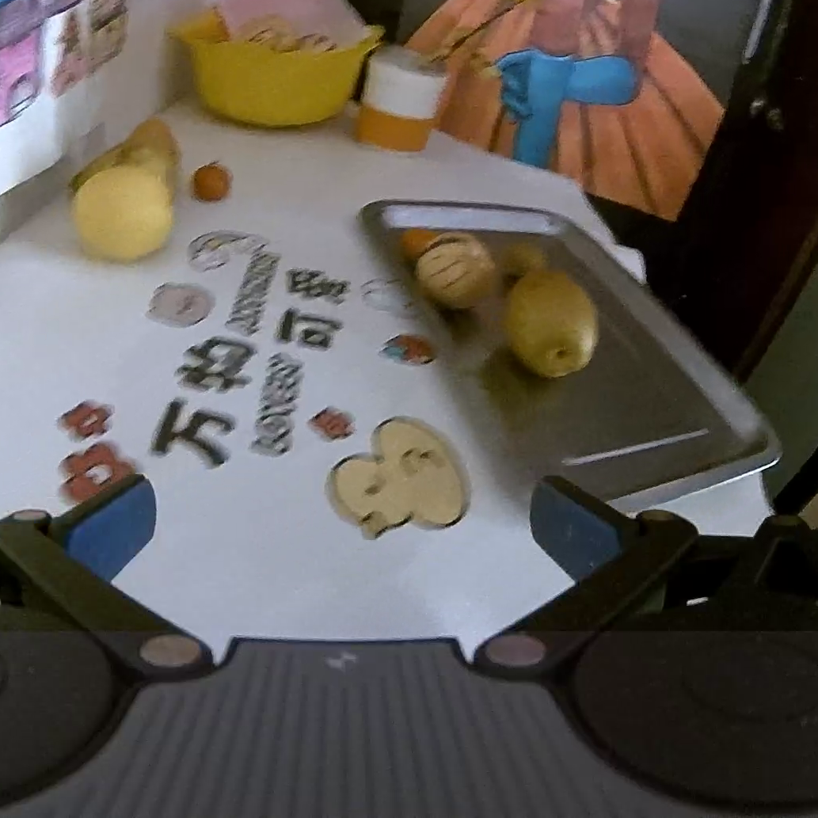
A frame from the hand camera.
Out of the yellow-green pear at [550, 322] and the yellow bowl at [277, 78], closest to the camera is the yellow-green pear.
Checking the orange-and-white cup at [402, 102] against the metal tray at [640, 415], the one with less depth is the metal tray.
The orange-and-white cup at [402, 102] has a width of 80 mm.
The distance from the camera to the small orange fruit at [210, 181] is 411 mm.
